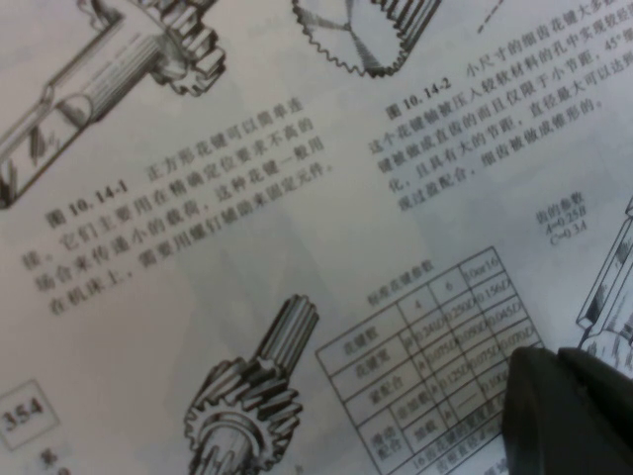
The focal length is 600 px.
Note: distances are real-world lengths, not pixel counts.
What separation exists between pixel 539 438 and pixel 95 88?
3.46 inches

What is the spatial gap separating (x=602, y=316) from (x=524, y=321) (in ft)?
0.055

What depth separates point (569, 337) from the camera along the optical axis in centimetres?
12.0

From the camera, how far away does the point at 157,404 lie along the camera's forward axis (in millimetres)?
103

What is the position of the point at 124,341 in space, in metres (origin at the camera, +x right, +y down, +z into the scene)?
(-0.032, 0.016, 0.102)

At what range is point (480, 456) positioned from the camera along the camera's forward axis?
0.117 m

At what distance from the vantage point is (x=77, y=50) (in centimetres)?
10.1

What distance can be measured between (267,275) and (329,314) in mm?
14

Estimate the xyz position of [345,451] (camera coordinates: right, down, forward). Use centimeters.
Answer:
(0.6, 3.8, 11.1)

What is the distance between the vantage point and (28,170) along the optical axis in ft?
0.325

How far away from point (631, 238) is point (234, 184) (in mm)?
80

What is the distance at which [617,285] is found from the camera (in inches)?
4.77

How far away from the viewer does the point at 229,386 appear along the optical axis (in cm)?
10.6

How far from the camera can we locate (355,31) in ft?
0.364

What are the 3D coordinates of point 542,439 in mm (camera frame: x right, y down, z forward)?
(31, 26, 81)

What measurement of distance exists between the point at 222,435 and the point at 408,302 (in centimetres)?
4.2

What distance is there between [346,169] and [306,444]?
5.1cm

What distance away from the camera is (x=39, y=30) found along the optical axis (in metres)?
0.100
